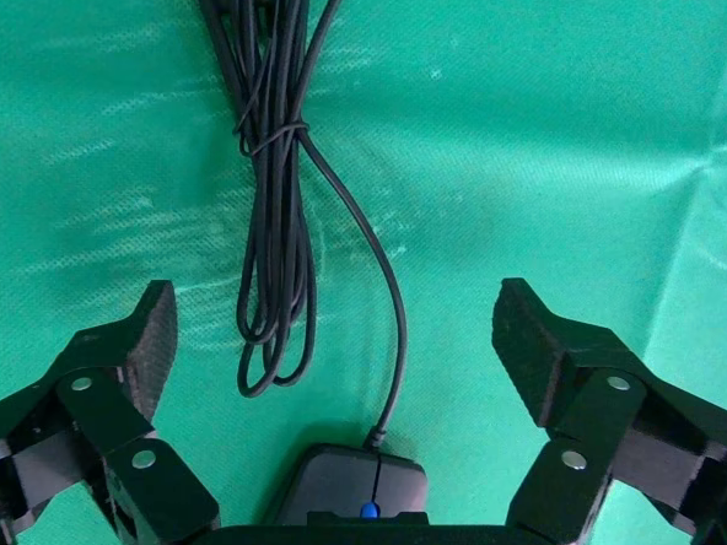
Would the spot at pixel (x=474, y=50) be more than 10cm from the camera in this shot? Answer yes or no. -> Yes.
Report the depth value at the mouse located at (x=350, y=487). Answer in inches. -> 7.5in.
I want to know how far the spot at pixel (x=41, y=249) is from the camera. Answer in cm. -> 13.7cm.
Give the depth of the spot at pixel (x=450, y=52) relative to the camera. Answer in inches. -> 6.6in.
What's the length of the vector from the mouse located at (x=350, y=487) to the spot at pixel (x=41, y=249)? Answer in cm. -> 12.9cm.
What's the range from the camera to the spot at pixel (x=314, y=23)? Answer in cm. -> 15.0cm.
